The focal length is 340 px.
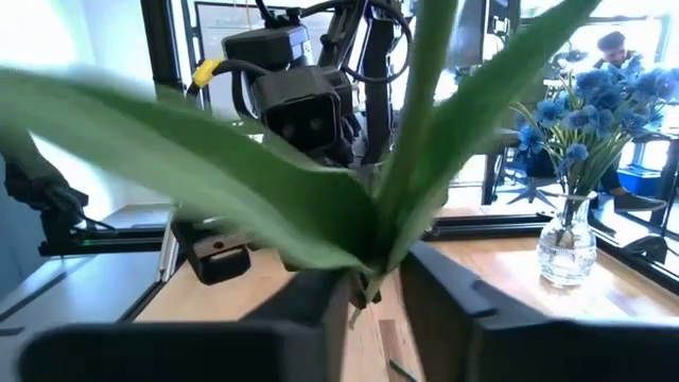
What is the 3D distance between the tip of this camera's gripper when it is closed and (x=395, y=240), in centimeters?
0.9

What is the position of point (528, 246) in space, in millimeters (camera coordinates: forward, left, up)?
(622, -330, -98)

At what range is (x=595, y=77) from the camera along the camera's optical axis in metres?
0.395

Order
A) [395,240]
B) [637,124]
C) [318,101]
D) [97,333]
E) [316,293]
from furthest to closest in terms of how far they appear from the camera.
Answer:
[637,124], [318,101], [395,240], [316,293], [97,333]

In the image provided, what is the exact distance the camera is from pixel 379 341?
398mm

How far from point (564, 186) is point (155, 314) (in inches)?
22.96

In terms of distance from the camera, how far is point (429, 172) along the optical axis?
0.297ft

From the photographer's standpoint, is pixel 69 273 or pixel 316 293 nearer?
pixel 316 293

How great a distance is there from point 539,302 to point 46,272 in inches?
30.64

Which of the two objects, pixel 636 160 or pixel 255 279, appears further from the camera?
pixel 636 160

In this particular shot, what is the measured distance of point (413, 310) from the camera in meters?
0.089

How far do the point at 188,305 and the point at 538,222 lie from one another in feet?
2.159

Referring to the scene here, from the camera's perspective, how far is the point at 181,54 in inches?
23.09

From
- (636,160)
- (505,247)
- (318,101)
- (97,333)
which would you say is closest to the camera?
(97,333)

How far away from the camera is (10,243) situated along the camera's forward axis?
0.700 metres

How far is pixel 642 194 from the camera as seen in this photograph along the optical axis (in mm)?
2880

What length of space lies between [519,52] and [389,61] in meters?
0.485

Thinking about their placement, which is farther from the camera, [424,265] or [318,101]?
[318,101]

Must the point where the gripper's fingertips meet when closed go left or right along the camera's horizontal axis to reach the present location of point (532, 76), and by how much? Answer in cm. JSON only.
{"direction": "right", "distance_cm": 3.0}

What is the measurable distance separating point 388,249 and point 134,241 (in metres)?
0.690

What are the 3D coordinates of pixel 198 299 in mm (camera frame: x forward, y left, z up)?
(486, 210, -152)

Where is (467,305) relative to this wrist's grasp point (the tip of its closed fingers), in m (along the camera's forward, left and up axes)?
(-0.046, -0.012, -0.002)

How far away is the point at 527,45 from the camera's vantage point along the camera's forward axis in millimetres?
75

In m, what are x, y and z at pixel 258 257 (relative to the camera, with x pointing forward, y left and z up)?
(0.614, 0.159, -0.116)

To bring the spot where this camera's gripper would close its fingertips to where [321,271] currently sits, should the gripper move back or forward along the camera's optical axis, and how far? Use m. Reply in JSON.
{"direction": "back", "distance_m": 0.030}

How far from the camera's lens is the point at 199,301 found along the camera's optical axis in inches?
19.00
